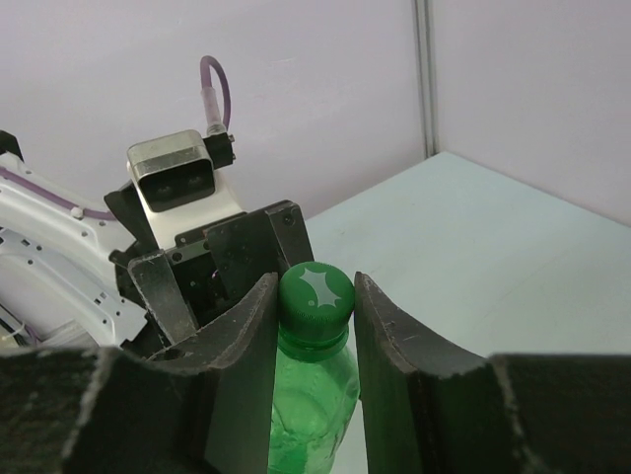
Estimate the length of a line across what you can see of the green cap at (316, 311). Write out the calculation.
Physical span ≈ 3.1 cm
Edge pixels: (316, 263), (316, 349)
Apparent span = 349 − 263 = 86 px
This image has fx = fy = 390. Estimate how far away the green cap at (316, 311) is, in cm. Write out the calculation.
Distance from the camera = focal length × physical span ÷ apparent span = 390 × 3.1 ÷ 86 = 14.1 cm
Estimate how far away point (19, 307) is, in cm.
73.7
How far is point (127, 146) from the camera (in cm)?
69.9
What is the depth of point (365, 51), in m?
0.820
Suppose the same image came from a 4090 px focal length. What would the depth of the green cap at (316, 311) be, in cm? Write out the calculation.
Distance from the camera = focal length × physical span ÷ apparent span = 4090 × 3.1 ÷ 86 = 147.4 cm
